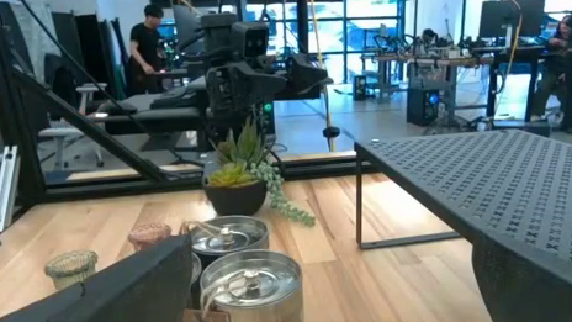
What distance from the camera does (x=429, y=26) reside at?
15.511 ft

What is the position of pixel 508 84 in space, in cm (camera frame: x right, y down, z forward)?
(254.8, -87.4, 451.7)

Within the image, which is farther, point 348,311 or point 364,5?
point 364,5

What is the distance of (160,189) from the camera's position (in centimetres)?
75.1

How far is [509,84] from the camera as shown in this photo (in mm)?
4506

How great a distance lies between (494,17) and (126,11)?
3.69 m

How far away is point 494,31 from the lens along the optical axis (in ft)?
13.53

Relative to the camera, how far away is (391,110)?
4853mm

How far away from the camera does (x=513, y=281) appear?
0.09 meters

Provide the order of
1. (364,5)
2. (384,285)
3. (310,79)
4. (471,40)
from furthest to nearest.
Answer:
(364,5) → (471,40) → (310,79) → (384,285)

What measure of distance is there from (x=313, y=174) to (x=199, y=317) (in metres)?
0.53

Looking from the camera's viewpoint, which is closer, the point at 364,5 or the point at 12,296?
the point at 12,296

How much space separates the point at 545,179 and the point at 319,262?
260 millimetres

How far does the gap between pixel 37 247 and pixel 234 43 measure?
40.3cm

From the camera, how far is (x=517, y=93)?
4.45 m

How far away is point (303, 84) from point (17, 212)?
53.0 centimetres

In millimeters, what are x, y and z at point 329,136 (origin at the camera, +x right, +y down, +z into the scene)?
(161, -89, 1469)

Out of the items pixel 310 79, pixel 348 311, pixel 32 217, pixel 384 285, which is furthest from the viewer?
pixel 32 217

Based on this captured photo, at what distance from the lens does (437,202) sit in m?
0.29

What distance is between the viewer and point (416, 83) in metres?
4.44

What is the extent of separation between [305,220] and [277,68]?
0.23m

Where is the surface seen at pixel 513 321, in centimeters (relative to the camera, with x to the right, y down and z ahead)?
(5.2, 3.7, 8.8)
